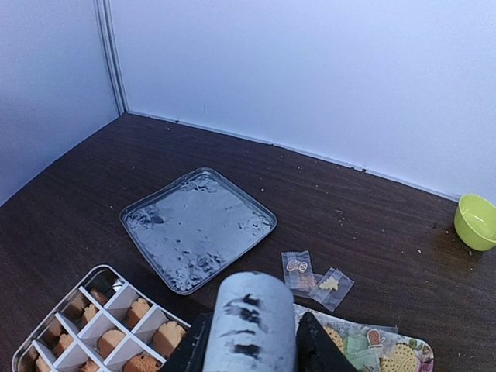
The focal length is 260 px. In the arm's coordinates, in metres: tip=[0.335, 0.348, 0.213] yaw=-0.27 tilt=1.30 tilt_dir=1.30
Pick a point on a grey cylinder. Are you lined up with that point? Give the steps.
Grey cylinder: pixel (252, 332)
Spot straight below the gripper: (256, 324)
Gap right in the picture ~ 0.000 m
Gap up in the picture ~ -0.015 m
Picture right, in the arm's axes = (cos(yaw), sin(yaw)) = (cos(-0.27), sin(-0.27)) = (0.964, -0.267)
Picture up, in the arm's axes = (-sin(yaw), cos(yaw)) = (0.267, 0.964)
Move = gap right * picture right + gap up * picture up = 0.000 * (0.964, -0.267) + (-0.015) * (0.267, 0.964) = (-0.004, -0.014) m
Target = tip + move = (0.335, 0.348) + (-0.004, -0.014) = (0.331, 0.334) m
Distance to move = sqrt((-0.004)**2 + (-0.014)**2) = 0.015 m
Lined up (within 0.02 m)? 0.015 < 0.02, so yes
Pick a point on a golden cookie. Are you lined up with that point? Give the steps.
Golden cookie: pixel (404, 360)
Spot straight below the gripper: (256, 324)
Gap right in the picture ~ 0.163 m
Gap up in the picture ~ 0.004 m
Picture right, in the arm's axes = (cos(yaw), sin(yaw)) = (cos(-0.27), sin(-0.27)) = (0.964, -0.267)
Picture up, in the arm's axes = (-sin(yaw), cos(yaw)) = (0.267, 0.964)
Move = gap right * picture right + gap up * picture up = 0.163 * (0.964, -0.267) + 0.004 * (0.267, 0.964) = (0.158, -0.040) m
Target = tip + move = (0.335, 0.348) + (0.158, -0.040) = (0.493, 0.308) m
Distance to move = sqrt(0.158**2 + (-0.040)**2) = 0.163 m
Lined up (within 0.02 m)? 0.163 >= 0.02, so no
